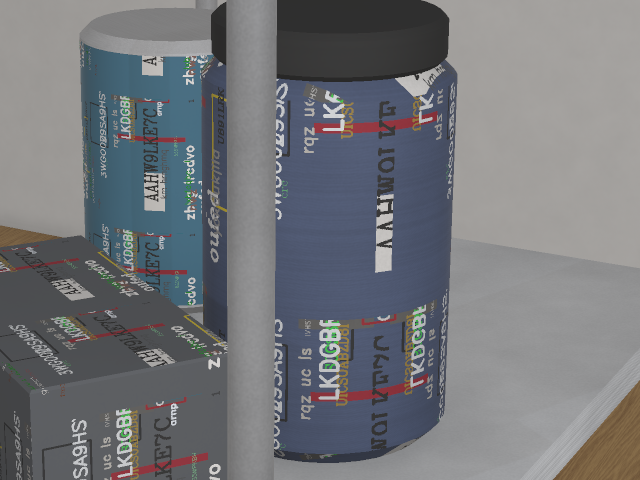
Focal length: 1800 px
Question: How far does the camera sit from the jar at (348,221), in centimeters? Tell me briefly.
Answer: The depth of the jar at (348,221) is 55.5 cm.

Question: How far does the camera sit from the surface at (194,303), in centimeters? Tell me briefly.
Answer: The depth of the surface at (194,303) is 71.1 cm.

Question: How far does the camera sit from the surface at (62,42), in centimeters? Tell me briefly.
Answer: The depth of the surface at (62,42) is 390.4 cm.

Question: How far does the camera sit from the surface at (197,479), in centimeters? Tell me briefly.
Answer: The depth of the surface at (197,479) is 50.8 cm.

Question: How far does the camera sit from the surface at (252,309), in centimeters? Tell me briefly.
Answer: The depth of the surface at (252,309) is 38.3 cm.

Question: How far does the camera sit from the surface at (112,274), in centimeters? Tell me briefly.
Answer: The depth of the surface at (112,274) is 56.3 cm.

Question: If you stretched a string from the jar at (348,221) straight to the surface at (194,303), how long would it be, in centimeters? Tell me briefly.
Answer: The Euclidean distance from the jar at (348,221) to the surface at (194,303) measures 16.9 cm.

